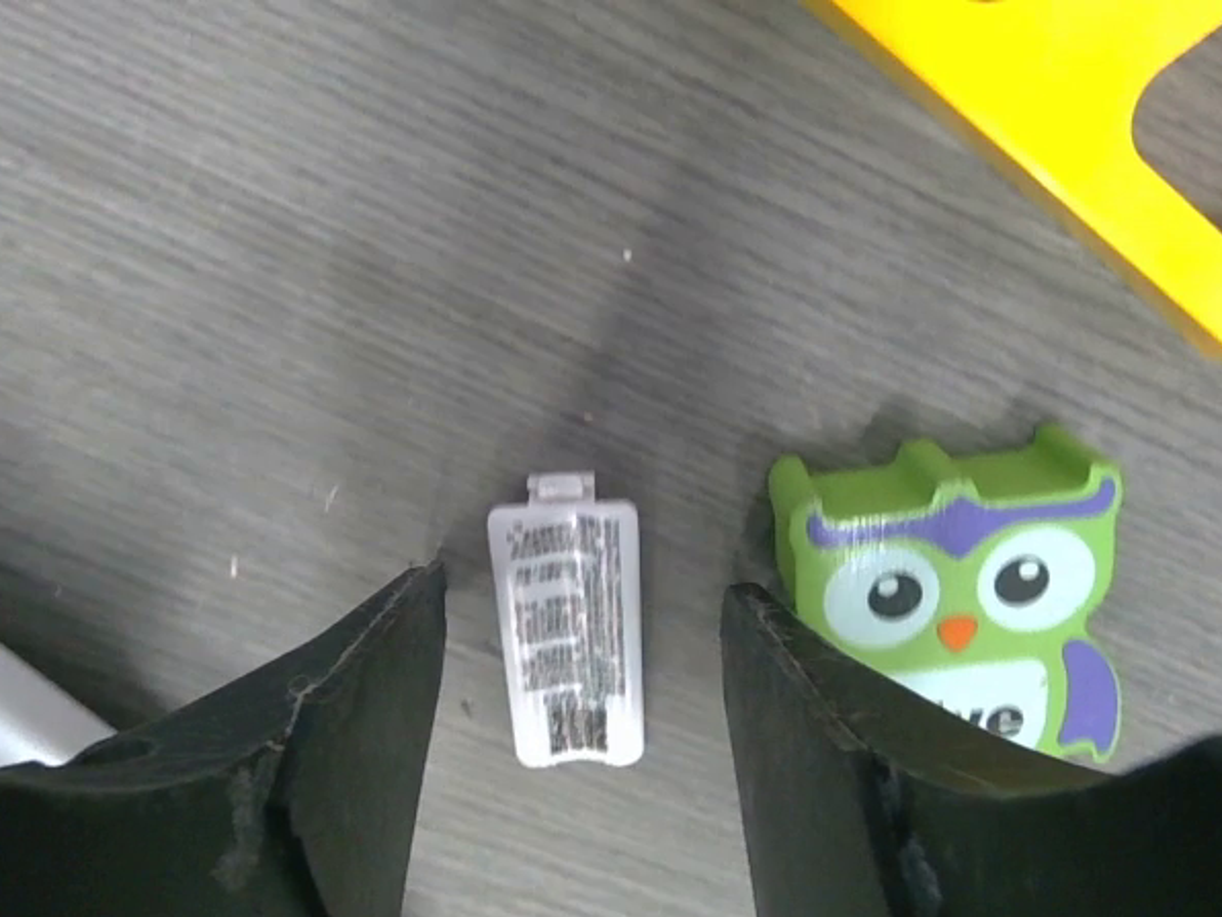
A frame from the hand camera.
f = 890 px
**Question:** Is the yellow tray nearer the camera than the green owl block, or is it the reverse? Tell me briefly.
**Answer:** Pretty sure it's the yellow tray.

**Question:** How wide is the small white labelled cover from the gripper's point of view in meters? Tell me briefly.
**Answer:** roughly 0.024 m

